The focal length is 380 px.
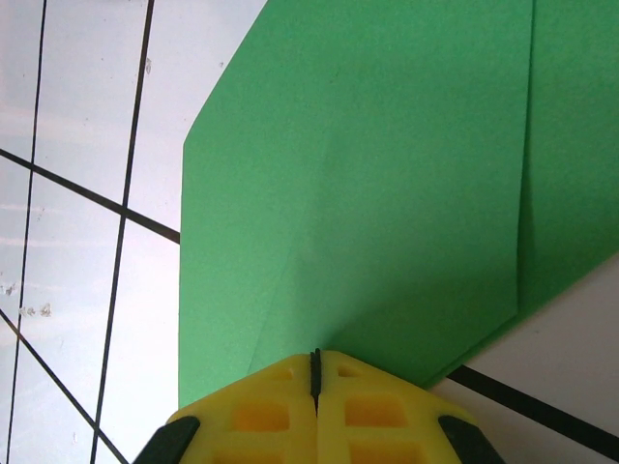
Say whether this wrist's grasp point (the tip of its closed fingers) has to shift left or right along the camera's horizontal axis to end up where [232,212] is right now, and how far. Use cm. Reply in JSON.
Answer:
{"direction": "left", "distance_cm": 2.4}

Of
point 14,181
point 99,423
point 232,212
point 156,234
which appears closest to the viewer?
point 232,212

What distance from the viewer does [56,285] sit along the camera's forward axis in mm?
192

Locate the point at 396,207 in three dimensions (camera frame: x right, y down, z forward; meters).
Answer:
(0.018, -0.006, 0.081)

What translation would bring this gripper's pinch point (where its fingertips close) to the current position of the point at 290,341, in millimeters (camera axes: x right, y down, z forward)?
(-7, -6, 8)

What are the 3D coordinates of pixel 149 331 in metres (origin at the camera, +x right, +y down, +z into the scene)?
(-0.060, 0.036, 0.143)

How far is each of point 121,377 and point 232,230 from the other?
0.092m

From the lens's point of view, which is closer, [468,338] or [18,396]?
[468,338]

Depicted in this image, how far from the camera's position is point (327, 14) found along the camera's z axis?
0.296 ft

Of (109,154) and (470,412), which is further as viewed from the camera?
(109,154)

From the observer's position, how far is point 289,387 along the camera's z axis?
74mm

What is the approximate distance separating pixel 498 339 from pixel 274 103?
76 millimetres

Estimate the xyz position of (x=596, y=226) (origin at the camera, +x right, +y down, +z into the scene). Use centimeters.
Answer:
(4.8, -0.2, 6.3)

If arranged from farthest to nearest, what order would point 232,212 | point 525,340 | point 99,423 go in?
point 99,423 → point 232,212 → point 525,340

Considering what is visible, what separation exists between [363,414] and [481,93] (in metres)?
0.064

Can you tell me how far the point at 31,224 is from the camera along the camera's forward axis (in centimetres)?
21.0

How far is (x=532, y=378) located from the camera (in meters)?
0.069

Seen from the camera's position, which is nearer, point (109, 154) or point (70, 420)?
point (109, 154)

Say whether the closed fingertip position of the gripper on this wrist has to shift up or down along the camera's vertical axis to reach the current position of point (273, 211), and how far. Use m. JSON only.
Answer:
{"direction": "up", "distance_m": 0.041}

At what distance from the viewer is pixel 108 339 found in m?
0.161

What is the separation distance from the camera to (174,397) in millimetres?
135

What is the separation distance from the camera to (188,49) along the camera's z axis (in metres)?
0.125

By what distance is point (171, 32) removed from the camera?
130 mm

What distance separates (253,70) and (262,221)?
4.2 cm

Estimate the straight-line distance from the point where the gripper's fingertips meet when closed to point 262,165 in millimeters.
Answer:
56

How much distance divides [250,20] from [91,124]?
98mm

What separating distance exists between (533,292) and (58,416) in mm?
226
